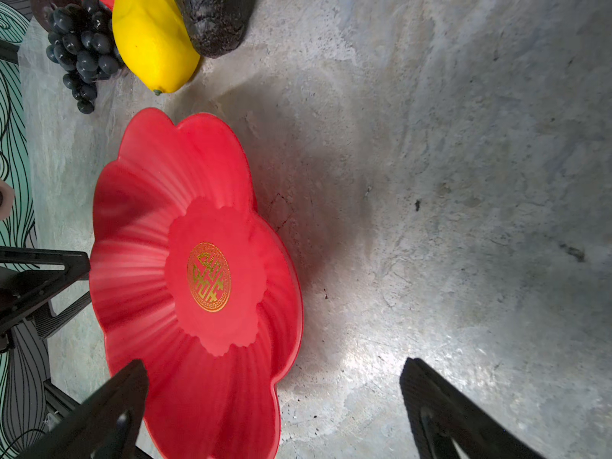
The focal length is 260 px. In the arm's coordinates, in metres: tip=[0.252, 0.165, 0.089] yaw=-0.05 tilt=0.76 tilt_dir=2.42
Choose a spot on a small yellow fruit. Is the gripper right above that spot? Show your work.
Small yellow fruit: at (160, 56)
Spot straight below the gripper: (350, 309)
Offset right in the image ~ -0.132 m
Offset up in the image ~ 0.169 m
Image right, in the arm's axes = (cos(yaw), sin(yaw)) = (cos(-0.05), sin(-0.05)) = (0.999, -0.050)
Image up, in the arm's axes = (-sin(yaw), cos(yaw)) = (0.050, 0.999)
Move = offset right * image right + offset up * image up = -0.132 * (0.999, -0.050) + 0.169 * (0.050, 0.999) = (-0.123, 0.175) m
Goal = tip + move = (0.252, 0.165) + (-0.123, 0.175) = (0.129, 0.340) m
Length of the move = sqrt((-0.123)**2 + 0.175**2) = 0.214 m
Lined up (within 0.02 m)? 0.214 >= 0.02, so no
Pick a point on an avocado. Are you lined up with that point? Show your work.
Avocado: at (215, 20)
Spot straight below the gripper: (350, 309)
Offset right in the image ~ -0.080 m
Offset up in the image ~ 0.178 m
Image right, in the arm's axes = (cos(yaw), sin(yaw)) = (cos(-0.05), sin(-0.05)) = (0.999, -0.050)
Image up, in the arm's axes = (-sin(yaw), cos(yaw)) = (0.050, 0.999)
Move = offset right * image right + offset up * image up = -0.080 * (0.999, -0.050) + 0.178 * (0.050, 0.999) = (-0.071, 0.182) m
Goal = tip + move = (0.252, 0.165) + (-0.071, 0.182) = (0.181, 0.347) m
Length of the move = sqrt((-0.071)**2 + 0.182**2) = 0.195 m
Lined up (within 0.02 m)? 0.195 >= 0.02, so no
